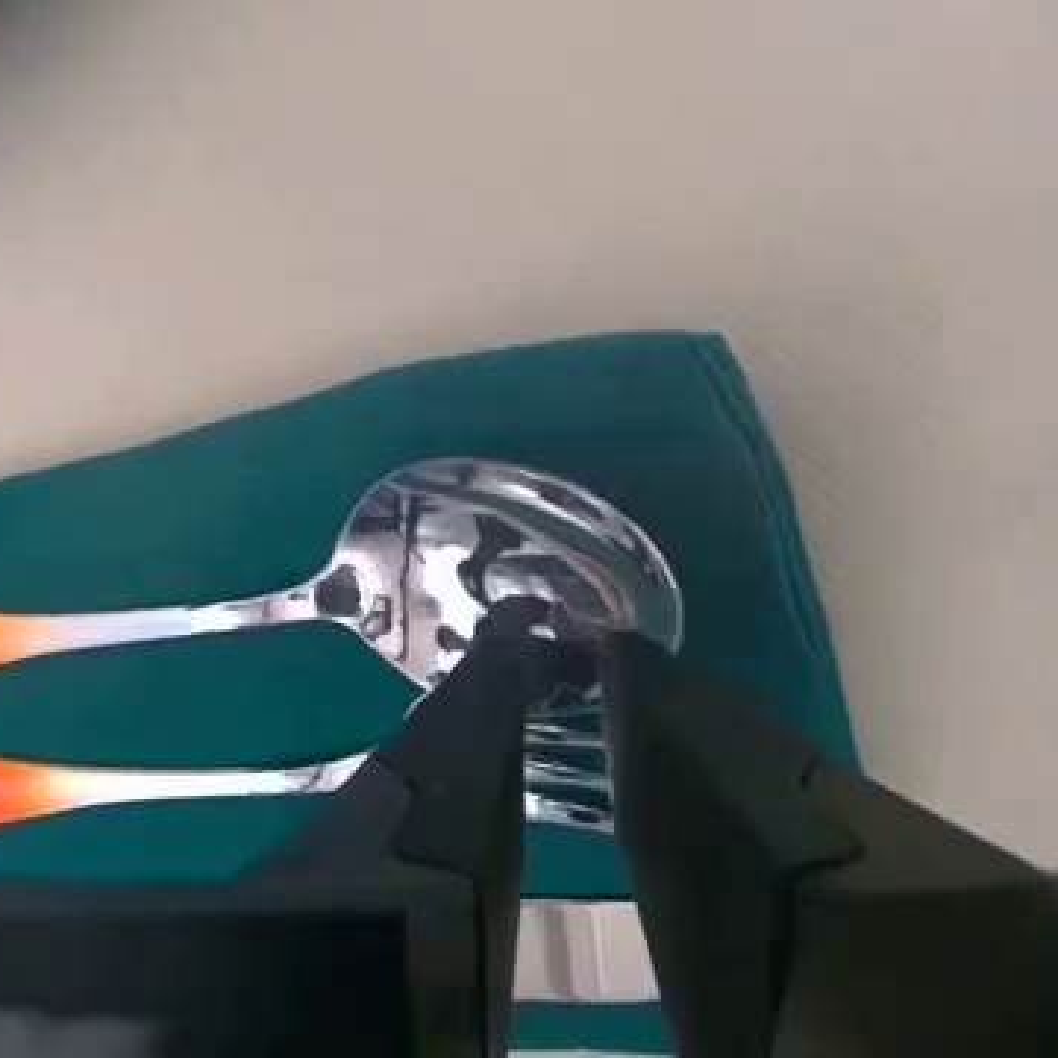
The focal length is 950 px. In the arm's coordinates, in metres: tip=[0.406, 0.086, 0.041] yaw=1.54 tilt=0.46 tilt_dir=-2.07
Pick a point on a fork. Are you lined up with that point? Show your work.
Fork: pixel (163, 786)
Where the gripper would land: (635, 613)
Offset right in the picture ≈ -0.098 m
Offset up in the picture ≈ -0.048 m
Picture right, in the arm's axes = (cos(yaw), sin(yaw)) = (cos(1.54), sin(1.54)) = (0.031, 1.000)
Picture up, in the arm's axes = (-sin(yaw), cos(yaw)) = (-1.000, 0.031)
Move = offset right * picture right + offset up * picture up = -0.098 * (0.031, 1.000) + (-0.048) * (-1.000, 0.031) = (0.045, -0.099) m
Goal = tip + move = (0.406, 0.086) + (0.045, -0.099) = (0.451, -0.013) m
Length of the move = sqrt(0.045^2 + (-0.099)^2) = 0.109 m
Lined up (within 0.02 m)? 0.109 >= 0.02, so no
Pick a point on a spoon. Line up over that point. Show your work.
Spoon: pixel (474, 559)
Where the gripper would land: (635, 613)
Offset right in the picture ≈ -0.025 m
Offset up in the picture ≈ 0.007 m
Picture right, in the arm's axes = (cos(yaw), sin(yaw)) = (cos(1.54), sin(1.54)) = (0.031, 1.000)
Picture up, in the arm's axes = (-sin(yaw), cos(yaw)) = (-1.000, 0.031)
Move = offset right * picture right + offset up * picture up = -0.025 * (0.031, 1.000) + 0.007 * (-1.000, 0.031) = (-0.008, -0.025) m
Goal = tip + move = (0.406, 0.086) + (-0.008, -0.025) = (0.398, 0.061) m
Length of the move = sqrt((-0.008)^2 + (-0.025)^2) = 0.026 m
Already lined up (within 0.02 m)? 0.026 >= 0.02, so no
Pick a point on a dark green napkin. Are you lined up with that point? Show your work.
Dark green napkin: pixel (268, 574)
Where the gripper would land: (635, 613)
Offset right in the picture ≈ -0.068 m
Offset up in the picture ≈ 0.000 m
Picture right, in the arm's axes = (cos(yaw), sin(yaw)) = (cos(1.54), sin(1.54)) = (0.031, 1.000)
Picture up, in the arm's axes = (-sin(yaw), cos(yaw)) = (-1.000, 0.031)
Move = offset right * picture right + offset up * picture up = -0.068 * (0.031, 1.000) + 0.000 * (-1.000, 0.031) = (-0.002, -0.068) m
Goal = tip + move = (0.406, 0.086) + (-0.002, -0.068) = (0.404, 0.018) m
Length of the move = sqrt((-0.002)^2 + (-0.068)^2) = 0.068 m
Lined up (within 0.02 m)? 0.068 >= 0.02, so no
